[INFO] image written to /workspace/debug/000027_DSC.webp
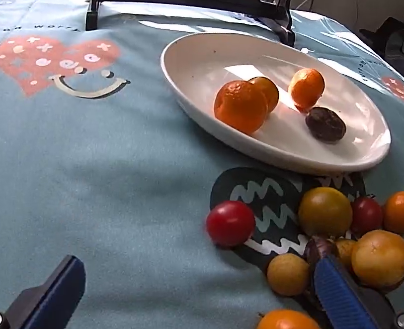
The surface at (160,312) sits 15 cm from the camera.
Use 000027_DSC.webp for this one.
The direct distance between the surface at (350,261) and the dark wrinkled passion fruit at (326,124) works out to 15 cm.
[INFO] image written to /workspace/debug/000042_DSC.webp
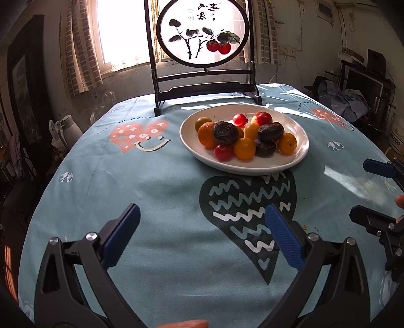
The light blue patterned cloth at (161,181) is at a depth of 23 cm.
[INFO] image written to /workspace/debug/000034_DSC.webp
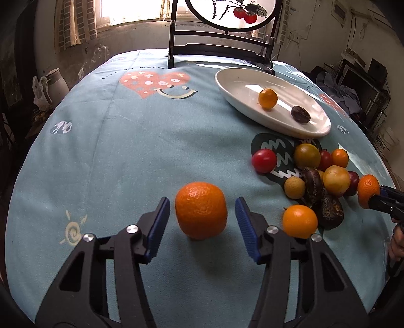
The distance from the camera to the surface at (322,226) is 13 cm.
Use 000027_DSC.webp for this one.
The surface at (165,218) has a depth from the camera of 20 cm.
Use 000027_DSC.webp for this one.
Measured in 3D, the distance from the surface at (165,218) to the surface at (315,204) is 10 cm.
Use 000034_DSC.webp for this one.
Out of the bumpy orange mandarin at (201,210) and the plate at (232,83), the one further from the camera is the plate.
